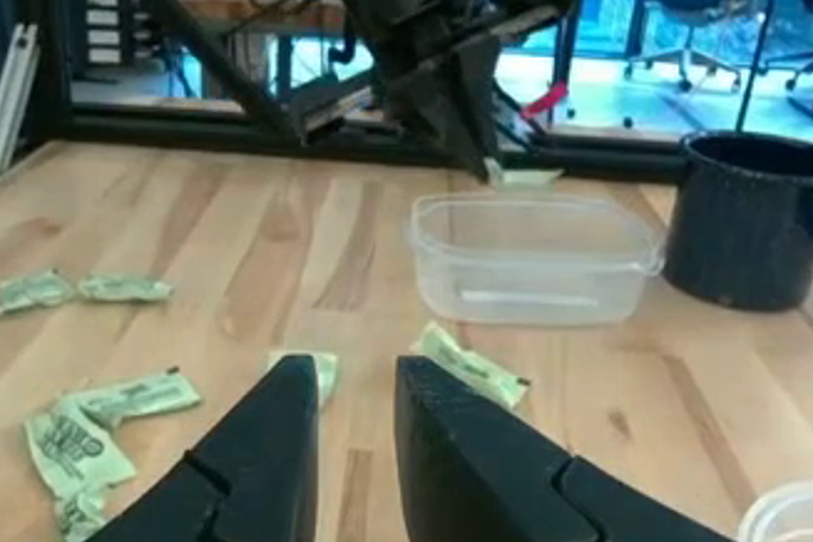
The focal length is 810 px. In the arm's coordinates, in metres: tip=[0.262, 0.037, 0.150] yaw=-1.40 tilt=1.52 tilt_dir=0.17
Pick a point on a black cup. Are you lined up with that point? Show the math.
Black cup: pixel (767, 200)
Going straight down, the gripper lands: below the image
Error right in the image ≈ 0.258 m
Error up in the image ≈ 0.345 m
Image right, in the arm's axes = (cos(yaw), sin(yaw)) = (cos(-1.40), sin(-1.40)) = (0.170, -0.985)
Image up, in the arm's axes = (-sin(yaw), cos(yaw)) = (0.985, 0.170)
Move = error right · image right + error up · image up = 0.258 · (0.170, -0.985) + 0.345 · (0.985, 0.170) = (0.384, -0.195) m
Goal = tip + move = (0.262, 0.037) + (0.384, -0.195) = (0.646, -0.158) m
Length of the move = √(0.384² + (-0.195)²) = 0.431 m
Lined up (within 0.02 m)? 0.431 ≥ 0.02, so no
